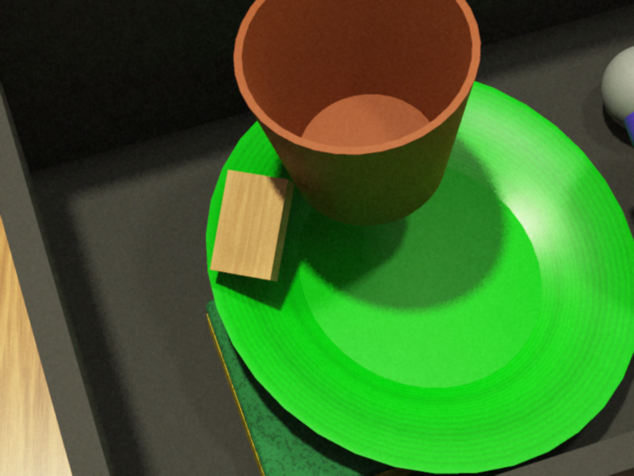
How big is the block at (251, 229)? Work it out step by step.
Physical size ≈ 4.0 cm
Endpoints: (243, 275), (261, 175)
Apparent size = √((261 - 243)² + (275 - 175)²) = 102 px
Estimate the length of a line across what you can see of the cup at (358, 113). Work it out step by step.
Physical size ≈ 7.6 cm
Endpoints: (253, 113), (463, 113)
Apparent size = 463 - 253 = 210 px
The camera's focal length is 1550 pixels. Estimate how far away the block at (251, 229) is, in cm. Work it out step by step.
Distance from the camera = focal length · physical size / apparent size = 1550 · 4.0 / 102 = 60.8 cm
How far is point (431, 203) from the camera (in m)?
0.676
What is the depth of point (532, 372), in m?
0.643
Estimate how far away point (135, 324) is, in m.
0.672
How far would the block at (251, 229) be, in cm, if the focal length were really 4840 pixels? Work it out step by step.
Distance from the camera = focal length · physical size / apparent size = 4840 · 4.0 / 102 = 189.8 cm
